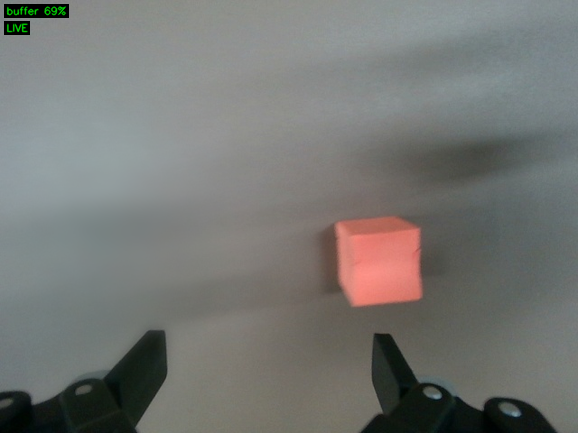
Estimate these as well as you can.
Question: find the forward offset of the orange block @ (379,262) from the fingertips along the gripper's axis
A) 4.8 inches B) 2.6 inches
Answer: A) 4.8 inches

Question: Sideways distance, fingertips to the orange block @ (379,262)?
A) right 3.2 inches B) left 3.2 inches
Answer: A) right 3.2 inches

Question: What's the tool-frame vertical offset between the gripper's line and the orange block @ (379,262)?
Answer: up 0.7 inches

